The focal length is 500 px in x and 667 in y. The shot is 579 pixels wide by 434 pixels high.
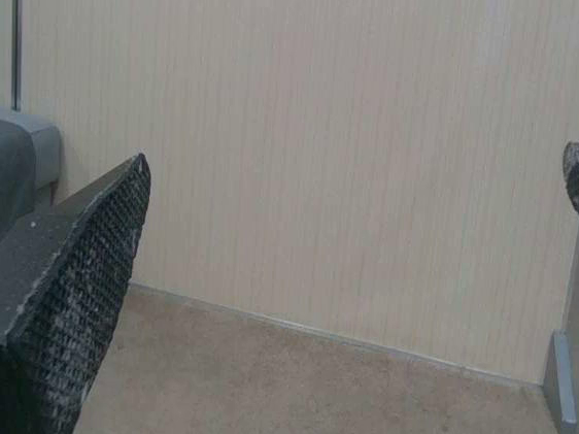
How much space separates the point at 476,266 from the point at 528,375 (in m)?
0.218

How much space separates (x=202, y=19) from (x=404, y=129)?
18.14 inches

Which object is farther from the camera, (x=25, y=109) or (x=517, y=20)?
(x=25, y=109)

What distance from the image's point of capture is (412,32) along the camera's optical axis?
0.971 meters

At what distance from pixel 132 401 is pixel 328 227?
1.506 feet

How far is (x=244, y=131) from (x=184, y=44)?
190mm

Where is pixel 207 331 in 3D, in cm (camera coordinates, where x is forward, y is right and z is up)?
(109.9, -17.4, -18.1)

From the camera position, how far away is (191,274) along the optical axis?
3.877 ft

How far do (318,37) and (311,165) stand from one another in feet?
0.666

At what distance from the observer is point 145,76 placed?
3.615 ft

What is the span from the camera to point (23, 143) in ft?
3.380

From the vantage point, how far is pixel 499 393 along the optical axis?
3.440 ft

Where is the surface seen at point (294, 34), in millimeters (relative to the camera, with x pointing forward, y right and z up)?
(1018, 9, 284)

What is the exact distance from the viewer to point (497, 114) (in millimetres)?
972

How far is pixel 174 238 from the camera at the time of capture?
3.839 ft

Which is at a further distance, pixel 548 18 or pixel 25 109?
pixel 25 109

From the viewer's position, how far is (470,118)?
983 mm

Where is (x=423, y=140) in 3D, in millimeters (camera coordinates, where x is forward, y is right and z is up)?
(1011, 276, 118)

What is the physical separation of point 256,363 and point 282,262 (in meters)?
0.182

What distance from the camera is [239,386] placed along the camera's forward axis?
96.7 cm
